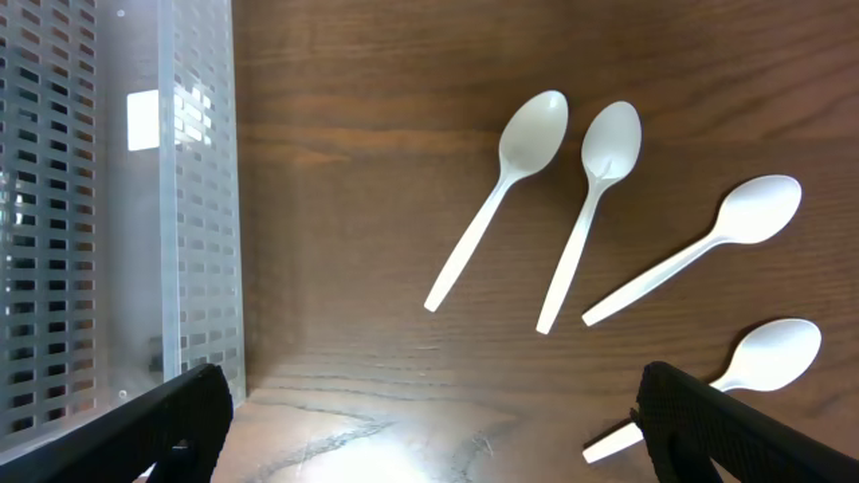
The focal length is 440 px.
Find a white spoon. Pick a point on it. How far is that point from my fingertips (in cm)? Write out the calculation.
Where the fingertips would meet: pixel (424, 399), depth ≈ 9.5 cm
White spoon: pixel (532, 136), depth ≈ 29.1 cm
Ahead = object depth − fingertip depth = 29.1 − 9.5 = 19.6 cm
Right of the fingertips ≈ 7.1 cm
Down from the fingertips ≈ -10.4 cm
Distance = √(ahead² + right² + down²) = √(19.6² + 7.1² + (-10.4)²) = 23.3 cm
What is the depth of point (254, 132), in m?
0.32
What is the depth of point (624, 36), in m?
0.30
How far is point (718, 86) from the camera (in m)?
0.29
